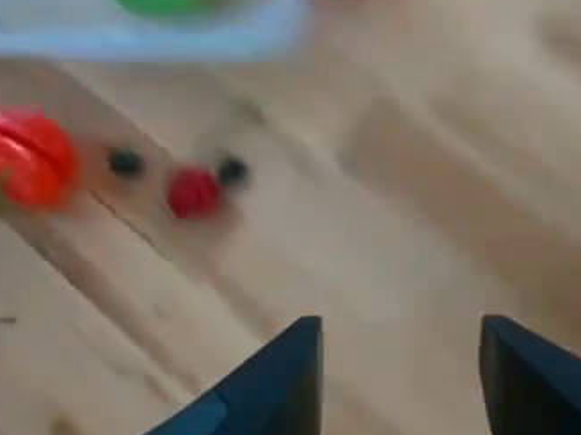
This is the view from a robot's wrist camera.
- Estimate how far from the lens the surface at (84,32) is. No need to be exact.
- Around 33 centimeters.
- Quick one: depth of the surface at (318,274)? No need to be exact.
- Around 26 centimeters.
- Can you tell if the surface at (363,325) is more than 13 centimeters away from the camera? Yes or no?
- Yes.
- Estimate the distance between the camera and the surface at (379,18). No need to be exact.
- Around 27 centimeters.
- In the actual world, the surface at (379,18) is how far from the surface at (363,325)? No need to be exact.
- Around 14 centimeters.
